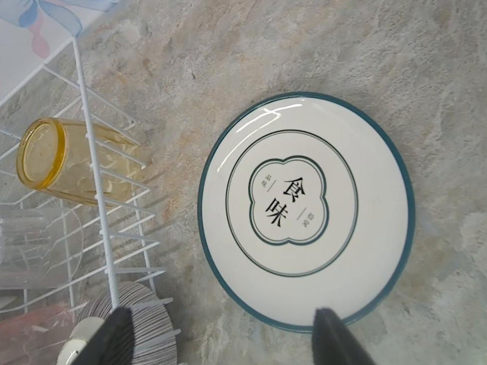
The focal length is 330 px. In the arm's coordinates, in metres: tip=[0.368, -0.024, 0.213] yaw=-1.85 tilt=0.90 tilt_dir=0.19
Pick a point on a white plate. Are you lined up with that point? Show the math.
White plate: pixel (304, 193)
Going straight down, the gripper lands at: (340, 276)
Gap right in the picture ~ -0.023 m
Gap up in the picture ~ 0.061 m
Picture right, in the arm's axes = (cos(yaw), sin(yaw)) = (cos(-1.85), sin(-1.85)) = (-0.276, -0.961)
Picture up, in the arm's axes = (-sin(yaw), cos(yaw)) = (0.961, -0.276)
Move = gap right * picture right + gap up * picture up = -0.023 * (-0.276, -0.961) + 0.061 * (0.961, -0.276) = (0.065, 0.005) m
Goal = tip + move = (0.368, -0.024) + (0.065, 0.005) = (0.433, -0.019) m
Length of the move = sqrt(0.065**2 + 0.005**2) = 0.065 m
Lined up (within 0.02 m)? 0.065 >= 0.02, so no
